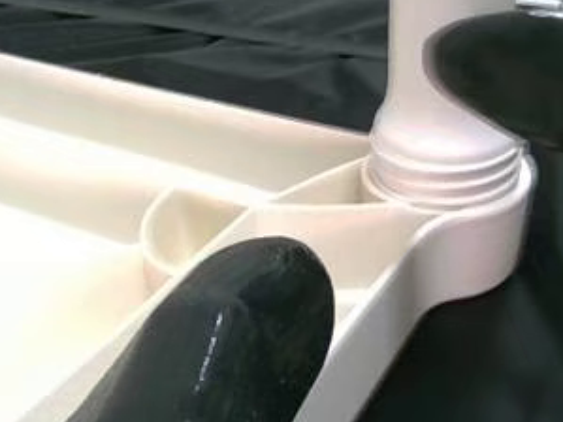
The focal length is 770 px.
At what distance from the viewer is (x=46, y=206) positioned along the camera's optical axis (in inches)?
10.99

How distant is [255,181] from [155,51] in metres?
0.146

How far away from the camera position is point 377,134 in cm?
22.8

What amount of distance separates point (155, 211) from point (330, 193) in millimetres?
53

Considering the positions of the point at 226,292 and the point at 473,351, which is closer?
the point at 226,292

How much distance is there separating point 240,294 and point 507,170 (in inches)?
6.40

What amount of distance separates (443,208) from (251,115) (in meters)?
0.081

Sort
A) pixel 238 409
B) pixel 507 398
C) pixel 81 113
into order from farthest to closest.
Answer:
pixel 81 113, pixel 507 398, pixel 238 409

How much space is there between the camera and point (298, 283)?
9.1 cm

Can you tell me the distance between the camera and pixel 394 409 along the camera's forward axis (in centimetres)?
21.0

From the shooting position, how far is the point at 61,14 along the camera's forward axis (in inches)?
17.96

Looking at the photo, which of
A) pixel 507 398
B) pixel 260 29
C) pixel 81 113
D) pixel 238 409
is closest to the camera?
pixel 238 409

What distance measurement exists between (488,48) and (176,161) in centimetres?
16.6

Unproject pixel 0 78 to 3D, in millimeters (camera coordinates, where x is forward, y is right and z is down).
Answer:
(323, -110, -53)

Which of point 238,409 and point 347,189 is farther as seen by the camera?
point 347,189

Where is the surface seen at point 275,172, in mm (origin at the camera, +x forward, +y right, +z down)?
(269, -1, -13)

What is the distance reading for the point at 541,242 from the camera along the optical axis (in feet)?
0.854

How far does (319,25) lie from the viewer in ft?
1.373

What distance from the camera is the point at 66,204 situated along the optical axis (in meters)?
0.273

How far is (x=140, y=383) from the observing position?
0.067m

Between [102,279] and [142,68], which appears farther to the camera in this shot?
[142,68]

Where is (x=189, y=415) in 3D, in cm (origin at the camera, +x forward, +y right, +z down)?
(6.4, -0.7, 1.7)

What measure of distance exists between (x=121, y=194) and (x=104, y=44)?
17.3 cm
